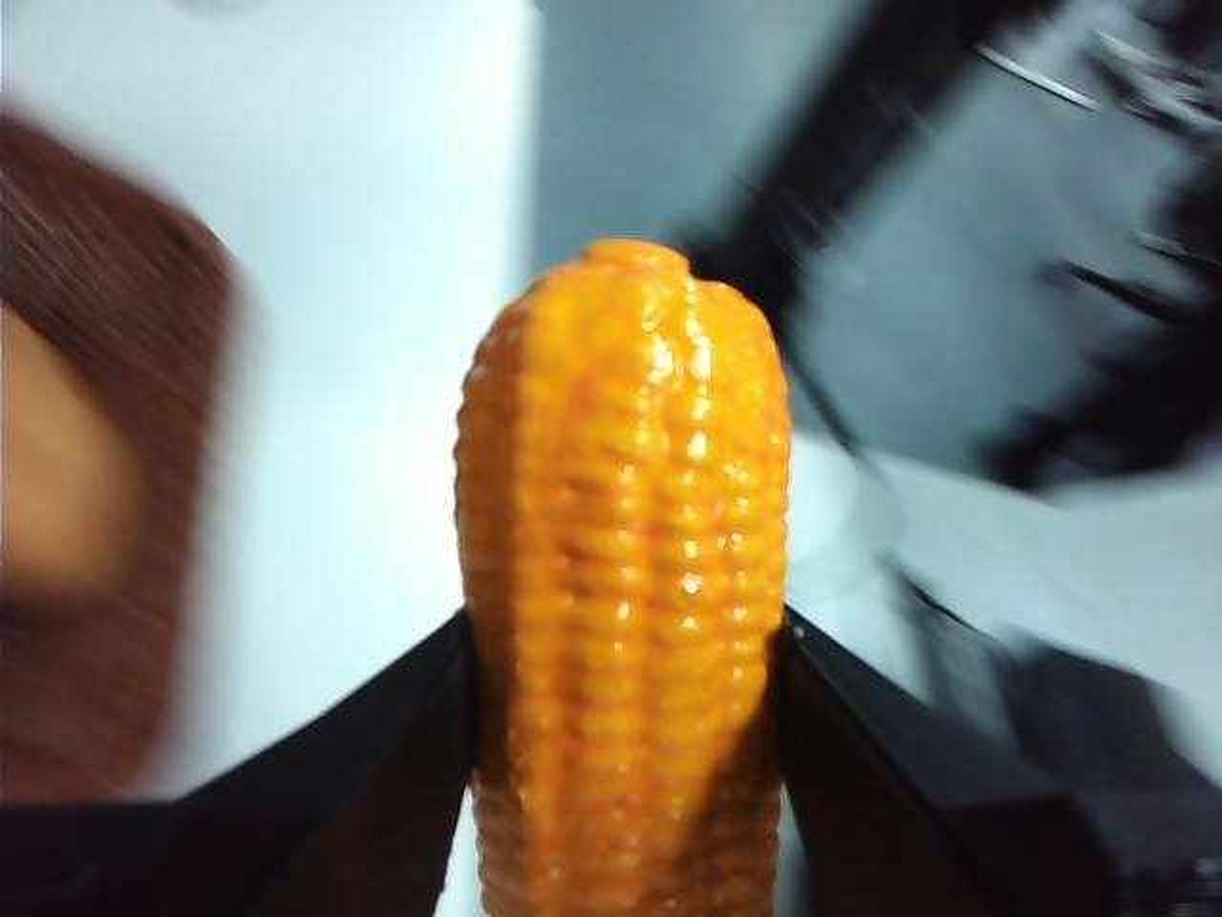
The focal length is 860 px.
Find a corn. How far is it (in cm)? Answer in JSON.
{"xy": [625, 572], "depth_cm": 10.4}
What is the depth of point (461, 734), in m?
0.12
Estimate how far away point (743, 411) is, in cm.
10.9
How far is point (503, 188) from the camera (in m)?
0.59
